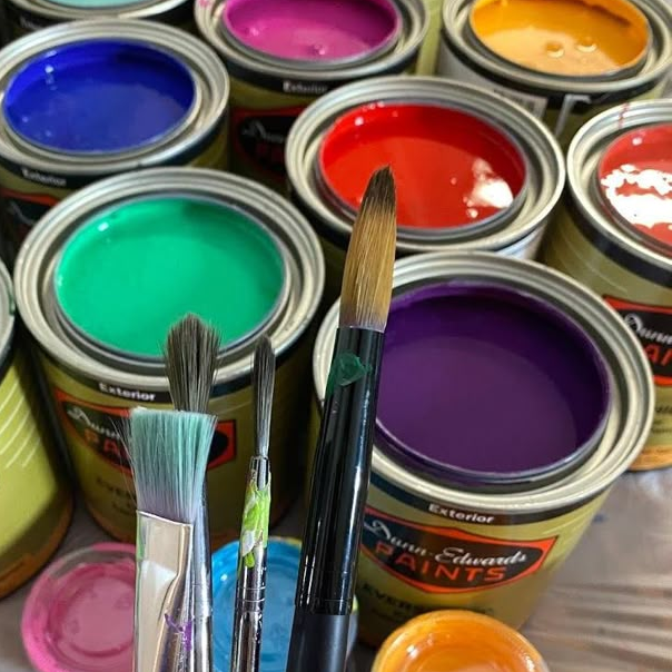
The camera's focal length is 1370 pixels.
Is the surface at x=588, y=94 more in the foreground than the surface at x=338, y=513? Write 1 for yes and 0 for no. 0
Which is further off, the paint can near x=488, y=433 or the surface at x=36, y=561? The surface at x=36, y=561.
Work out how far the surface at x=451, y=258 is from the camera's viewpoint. Approx. 46.7 centimetres.
